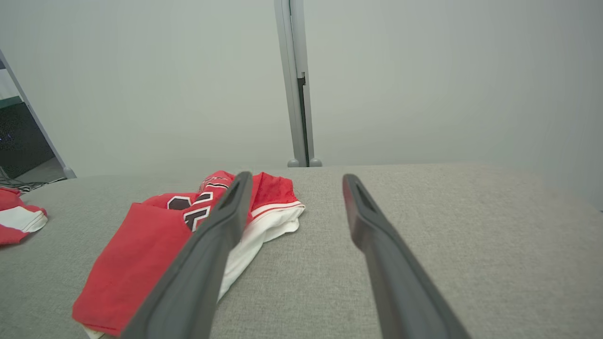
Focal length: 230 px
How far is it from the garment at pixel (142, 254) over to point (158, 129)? 692 mm.
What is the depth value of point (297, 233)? 268 mm.
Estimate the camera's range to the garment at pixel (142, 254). 182 mm.
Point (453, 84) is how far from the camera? 559 mm.
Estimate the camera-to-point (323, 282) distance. 211 mm.
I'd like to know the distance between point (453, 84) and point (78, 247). 784 mm.
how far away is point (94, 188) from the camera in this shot 446 mm.
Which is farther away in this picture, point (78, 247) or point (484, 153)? Point (484, 153).
